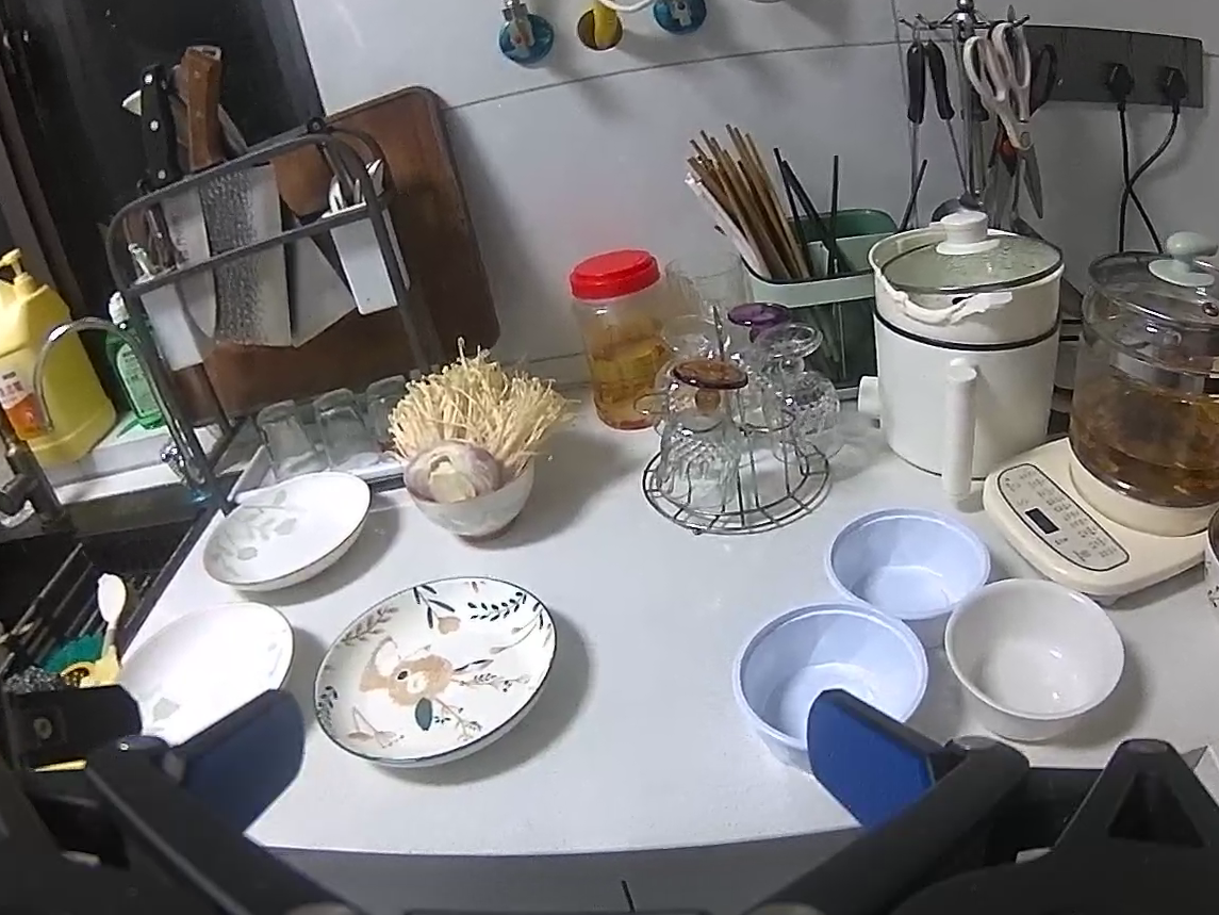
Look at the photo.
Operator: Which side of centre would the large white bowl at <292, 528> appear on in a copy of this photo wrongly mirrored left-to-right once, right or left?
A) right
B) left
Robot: A) right
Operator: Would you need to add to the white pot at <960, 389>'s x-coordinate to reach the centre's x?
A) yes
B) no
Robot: B) no
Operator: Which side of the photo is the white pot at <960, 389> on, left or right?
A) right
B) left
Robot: A) right
